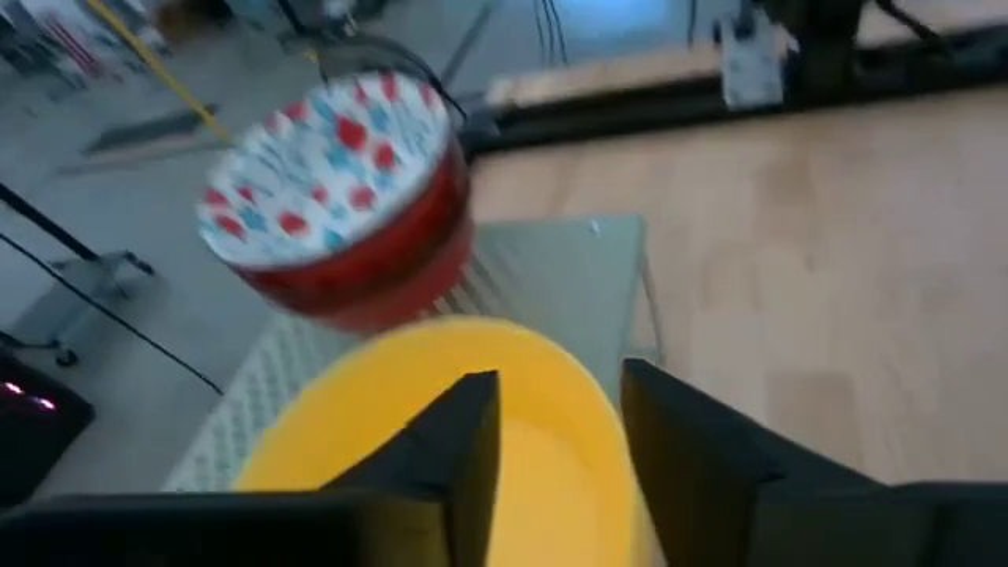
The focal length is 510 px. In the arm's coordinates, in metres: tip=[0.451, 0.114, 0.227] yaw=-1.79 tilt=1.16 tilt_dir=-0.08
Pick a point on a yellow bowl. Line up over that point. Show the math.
Yellow bowl: at (348, 426)
Where the gripper would land: (592, 462)
Offset right in the picture ≈ -0.084 m
Offset up in the picture ≈ 0.026 m
Picture right, in the arm's axes = (cos(yaw), sin(yaw)) = (cos(-1.79), sin(-1.79)) = (-0.217, -0.976)
Picture up, in the arm's axes = (-sin(yaw), cos(yaw)) = (0.976, -0.217)
Move = offset right * picture right + offset up * picture up = -0.084 * (-0.217, -0.976) + 0.026 * (0.976, -0.217) = (0.044, 0.076) m
Goal = tip + move = (0.451, 0.114) + (0.044, 0.076) = (0.495, 0.190) m
Length of the move = sqrt(0.044^2 + 0.076^2) = 0.088 m
Lined up to begin with (within 0.02 m)? 0.088 >= 0.02, so no
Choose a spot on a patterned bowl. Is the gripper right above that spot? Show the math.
Patterned bowl: at (336, 166)
Where the gripper would land: (592, 462)
Offset right in the picture ≈ -0.112 m
Offset up in the picture ≈ 0.168 m
Picture right, in the arm's axes = (cos(yaw), sin(yaw)) = (cos(-1.79), sin(-1.79)) = (-0.217, -0.976)
Picture up, in the arm's axes = (-sin(yaw), cos(yaw)) = (0.976, -0.217)
Move = offset right * picture right + offset up * picture up = -0.112 * (-0.217, -0.976) + 0.168 * (0.976, -0.217) = (0.188, 0.073) m
Goal = tip + move = (0.451, 0.114) + (0.188, 0.073) = (0.639, 0.187) m
Length of the move = sqrt(0.188^2 + 0.073^2) = 0.202 m
Lined up (within 0.02 m)? 0.202 >= 0.02, so no
